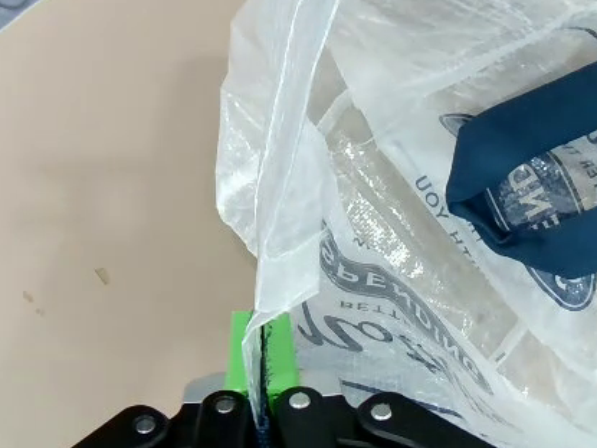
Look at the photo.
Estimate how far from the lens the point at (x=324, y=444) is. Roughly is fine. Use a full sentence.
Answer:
The z-distance from the camera to the point at (x=324, y=444) is 0.09m.
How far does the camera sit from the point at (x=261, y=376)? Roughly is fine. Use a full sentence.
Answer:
The point at (x=261, y=376) sits 0.12m from the camera.
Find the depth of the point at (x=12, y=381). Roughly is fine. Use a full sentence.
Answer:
The point at (x=12, y=381) appears at a camera distance of 0.33m.
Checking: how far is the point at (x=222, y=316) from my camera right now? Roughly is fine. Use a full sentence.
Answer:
The z-distance from the camera to the point at (x=222, y=316) is 0.36m.
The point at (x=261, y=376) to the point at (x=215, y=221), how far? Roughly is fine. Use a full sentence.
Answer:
The point at (x=261, y=376) and the point at (x=215, y=221) sit about 0.24m from each other.
